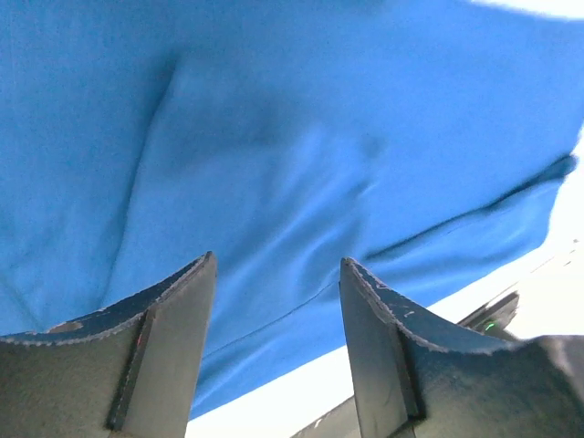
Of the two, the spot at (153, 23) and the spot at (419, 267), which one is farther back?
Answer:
spot at (419, 267)
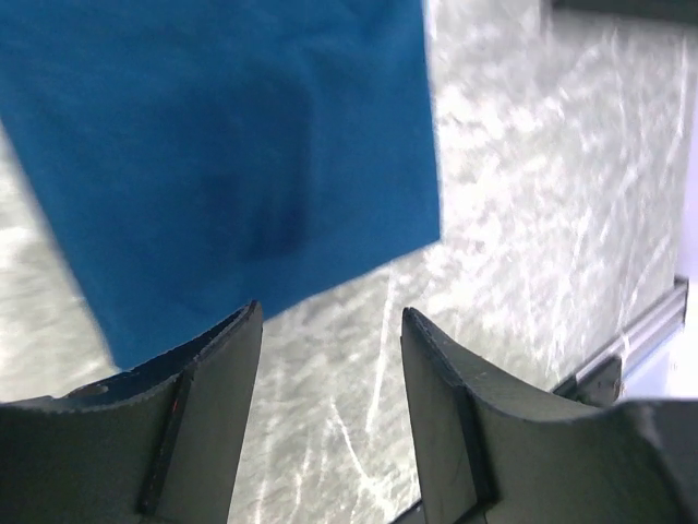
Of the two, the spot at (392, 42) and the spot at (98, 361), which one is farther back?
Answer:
spot at (392, 42)
